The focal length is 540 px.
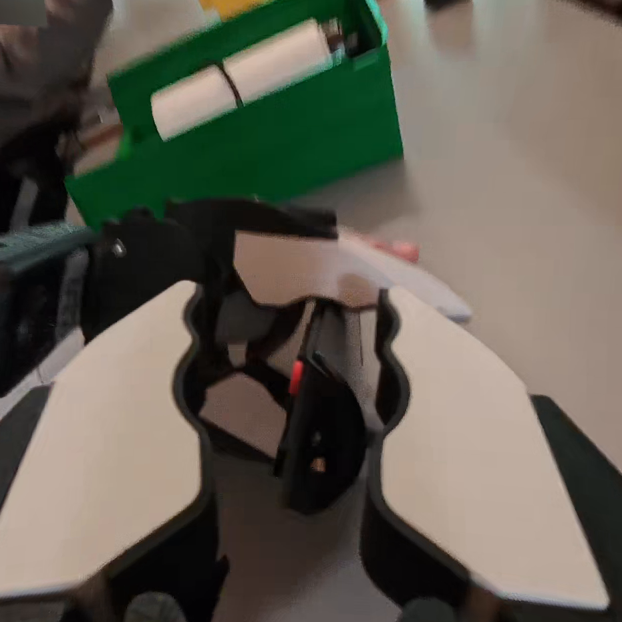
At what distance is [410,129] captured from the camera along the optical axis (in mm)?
488

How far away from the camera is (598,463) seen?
8.2cm

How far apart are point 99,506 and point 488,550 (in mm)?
51

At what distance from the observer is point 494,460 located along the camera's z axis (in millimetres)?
82

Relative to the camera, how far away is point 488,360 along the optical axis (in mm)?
104

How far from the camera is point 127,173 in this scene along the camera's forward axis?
43.6cm

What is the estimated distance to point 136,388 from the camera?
0.092 meters

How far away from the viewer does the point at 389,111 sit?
1.408 feet

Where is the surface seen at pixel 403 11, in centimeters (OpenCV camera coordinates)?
(10.9, -35.9, 65.6)

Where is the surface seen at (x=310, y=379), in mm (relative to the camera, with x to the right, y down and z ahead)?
(-1, 17, 135)

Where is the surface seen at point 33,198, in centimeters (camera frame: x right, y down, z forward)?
(-68.1, -27.5, 129.2)

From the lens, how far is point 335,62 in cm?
39.1

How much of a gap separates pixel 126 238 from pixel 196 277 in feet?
0.114

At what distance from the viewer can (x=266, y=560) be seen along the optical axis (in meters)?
0.277
